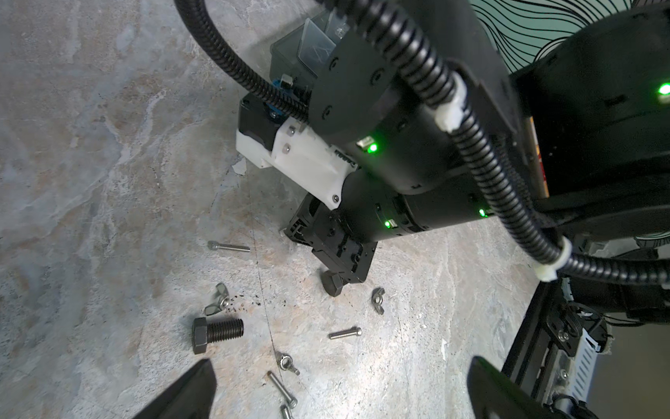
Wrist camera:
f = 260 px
- viewer distance to the surface at (400, 287): 13 in.
- measured depth of the surface at (440, 340): 13 in.
- estimated depth of the surface at (331, 391): 10 in.
- more remote of the surface at (545, 391) and the surface at (157, 141): The surface at (545, 391).
- line length the surface at (400, 287) to the surface at (331, 391): 5 in.
